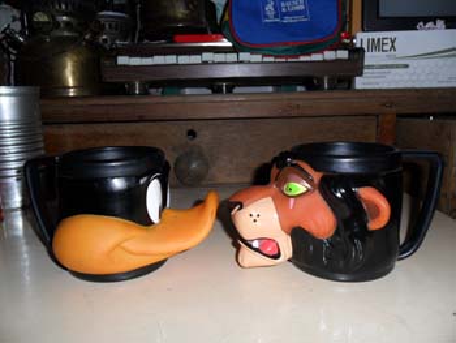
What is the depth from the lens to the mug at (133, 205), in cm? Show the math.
Edge pixels: (29, 201), (218, 201)
True size across the view: about 16.5 cm
Size in pixels = 218 - 29 = 189 px
Focal length: about 360 px
Distance = focal length * true size / size in pixels = 360 * 16.5 / 189 = 31.4 cm
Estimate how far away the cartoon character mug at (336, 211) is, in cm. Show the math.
Edge pixels: (230, 211), (434, 211)
True size across the view: about 17.5 cm
Size in pixels = 434 - 230 = 204 px
Distance = focal length * true size / size in pixels = 360 * 17.5 / 204 = 30.9 cm
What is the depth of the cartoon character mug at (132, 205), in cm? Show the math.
Edge pixels: (29, 200), (218, 200)
True size across the view: about 16.5 cm
Size in pixels = 218 - 29 = 189 px
Distance = focal length * true size / size in pixels = 360 * 16.5 / 189 = 31.4 cm
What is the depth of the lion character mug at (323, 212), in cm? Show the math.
Edge pixels: (230, 209), (436, 209)
True size across the view: about 17.6 cm
Size in pixels = 436 - 230 = 206 px
Distance = focal length * true size / size in pixels = 360 * 17.6 / 206 = 30.8 cm
